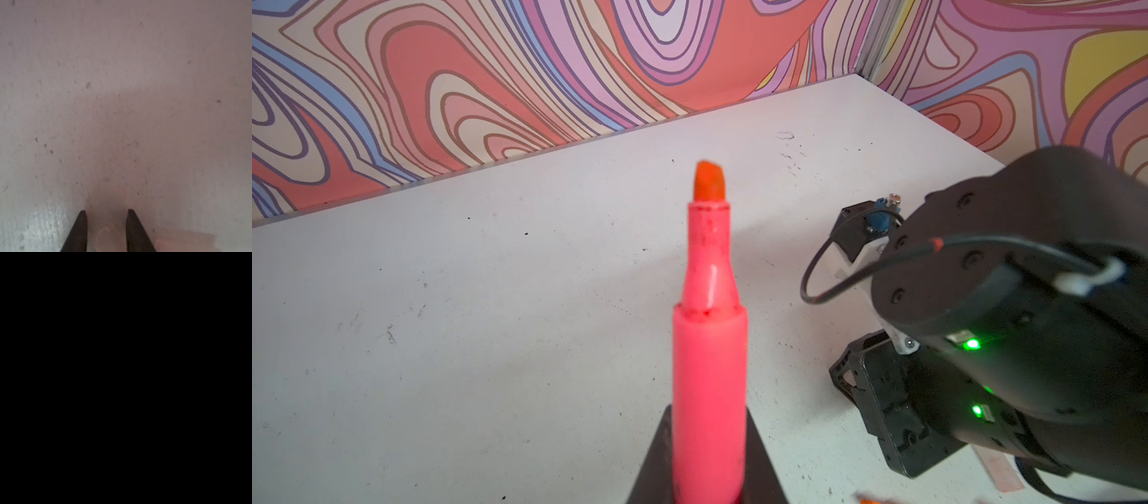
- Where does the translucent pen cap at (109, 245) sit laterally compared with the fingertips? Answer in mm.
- 4 millimeters right.
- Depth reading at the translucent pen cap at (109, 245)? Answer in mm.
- 98 millimeters.
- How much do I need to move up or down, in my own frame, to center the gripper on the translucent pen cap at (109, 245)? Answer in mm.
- 17 millimeters down.
